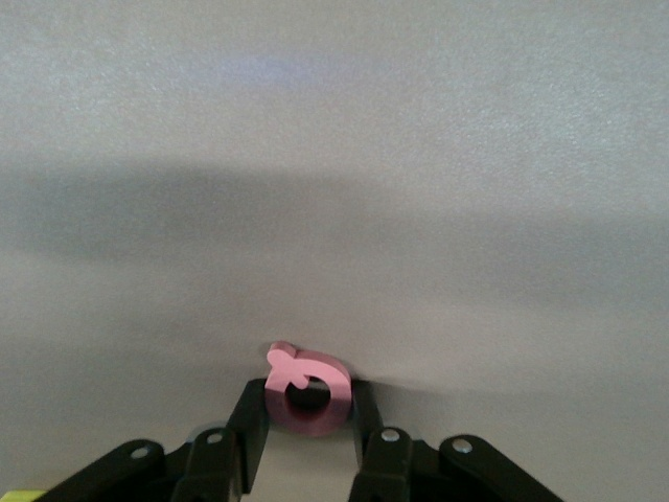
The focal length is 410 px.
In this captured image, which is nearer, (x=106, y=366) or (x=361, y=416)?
(x=361, y=416)

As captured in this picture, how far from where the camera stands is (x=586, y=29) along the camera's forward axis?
0.404 ft

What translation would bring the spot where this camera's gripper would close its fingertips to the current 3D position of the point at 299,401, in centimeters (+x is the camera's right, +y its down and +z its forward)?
(-0.4, -0.3, -0.9)

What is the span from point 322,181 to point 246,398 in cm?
8.0

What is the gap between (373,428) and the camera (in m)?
0.121

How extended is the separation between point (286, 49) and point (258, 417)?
0.122m

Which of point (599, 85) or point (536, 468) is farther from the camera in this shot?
point (536, 468)

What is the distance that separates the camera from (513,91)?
12.8cm

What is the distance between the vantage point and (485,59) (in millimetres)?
126

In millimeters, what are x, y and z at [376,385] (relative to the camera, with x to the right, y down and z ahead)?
(15, 50, 152)

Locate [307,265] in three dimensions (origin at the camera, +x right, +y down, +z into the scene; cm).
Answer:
(-1.0, 0.4, 14.3)

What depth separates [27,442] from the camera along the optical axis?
0.165 meters

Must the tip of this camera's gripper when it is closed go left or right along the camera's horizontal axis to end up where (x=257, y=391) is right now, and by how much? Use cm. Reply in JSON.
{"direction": "left", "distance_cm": 1.8}

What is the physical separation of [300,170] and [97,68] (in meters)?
0.074

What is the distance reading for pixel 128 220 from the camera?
0.142m

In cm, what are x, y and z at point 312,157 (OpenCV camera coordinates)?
(-0.8, -3.2, 13.5)

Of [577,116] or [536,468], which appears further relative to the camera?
[536,468]

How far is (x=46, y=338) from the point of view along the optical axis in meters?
0.154

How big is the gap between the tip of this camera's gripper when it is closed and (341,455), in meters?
0.025

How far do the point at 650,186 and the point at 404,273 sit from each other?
86 millimetres

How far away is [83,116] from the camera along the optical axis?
0.135m

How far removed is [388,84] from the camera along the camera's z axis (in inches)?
5.07

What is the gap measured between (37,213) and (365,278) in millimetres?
119

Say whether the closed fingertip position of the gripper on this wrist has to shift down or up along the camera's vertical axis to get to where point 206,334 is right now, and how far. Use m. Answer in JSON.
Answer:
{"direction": "up", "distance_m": 0.029}

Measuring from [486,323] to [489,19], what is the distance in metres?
0.100
